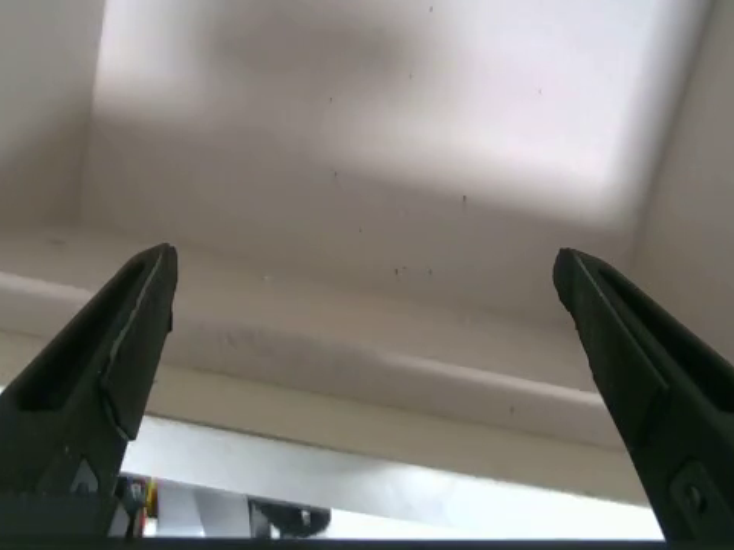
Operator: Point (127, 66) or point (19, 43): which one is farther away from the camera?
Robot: Looking at point (127, 66) and point (19, 43), the one further back is point (127, 66).
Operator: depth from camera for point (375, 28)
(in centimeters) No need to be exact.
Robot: The range from the camera to point (375, 28) is 27cm.
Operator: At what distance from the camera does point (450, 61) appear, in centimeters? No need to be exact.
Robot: The camera sees point (450, 61) at a depth of 28cm.
